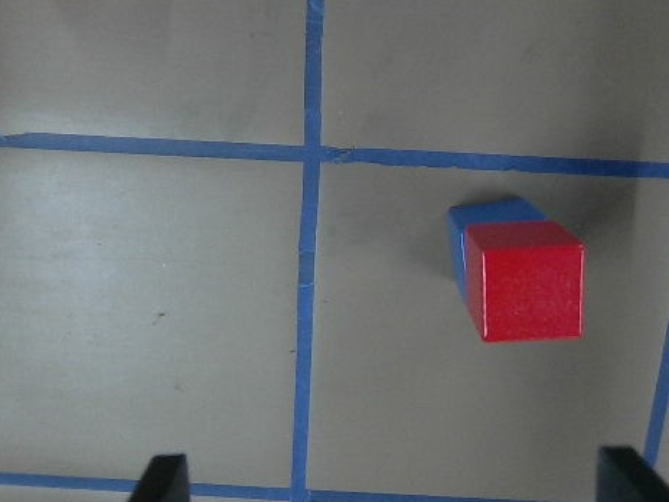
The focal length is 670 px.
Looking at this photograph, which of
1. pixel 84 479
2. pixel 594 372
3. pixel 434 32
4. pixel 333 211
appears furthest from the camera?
pixel 84 479

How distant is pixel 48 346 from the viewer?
0.45 metres

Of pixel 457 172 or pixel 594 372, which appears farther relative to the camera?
pixel 594 372

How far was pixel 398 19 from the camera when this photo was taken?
38.4 cm

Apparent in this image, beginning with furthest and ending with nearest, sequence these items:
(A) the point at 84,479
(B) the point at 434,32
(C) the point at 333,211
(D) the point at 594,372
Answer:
1. (A) the point at 84,479
2. (D) the point at 594,372
3. (C) the point at 333,211
4. (B) the point at 434,32

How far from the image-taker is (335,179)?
41.2cm

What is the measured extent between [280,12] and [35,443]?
33.5 cm

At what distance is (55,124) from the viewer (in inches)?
16.00

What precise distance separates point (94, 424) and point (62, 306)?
8.7 cm

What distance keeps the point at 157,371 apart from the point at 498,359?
8.89 inches

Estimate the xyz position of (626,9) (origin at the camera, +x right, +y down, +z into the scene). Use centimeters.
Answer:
(16.8, -13.9, 37.9)

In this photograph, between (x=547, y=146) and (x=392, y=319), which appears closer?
(x=547, y=146)

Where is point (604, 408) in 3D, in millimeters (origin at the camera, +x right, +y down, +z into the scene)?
(181, 106, 452)

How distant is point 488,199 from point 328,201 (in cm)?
9.9

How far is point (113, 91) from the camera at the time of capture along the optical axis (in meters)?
0.40

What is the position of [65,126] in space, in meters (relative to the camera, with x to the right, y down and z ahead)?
(-0.164, -0.076, 0.406)

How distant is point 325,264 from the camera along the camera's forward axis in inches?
16.84

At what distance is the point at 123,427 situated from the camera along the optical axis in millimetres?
465

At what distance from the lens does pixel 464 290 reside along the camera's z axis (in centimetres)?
38.5

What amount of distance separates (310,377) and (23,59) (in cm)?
26.6

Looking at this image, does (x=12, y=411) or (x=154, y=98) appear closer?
(x=154, y=98)

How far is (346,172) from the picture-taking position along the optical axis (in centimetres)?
41.0

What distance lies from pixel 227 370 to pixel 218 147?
0.487 feet
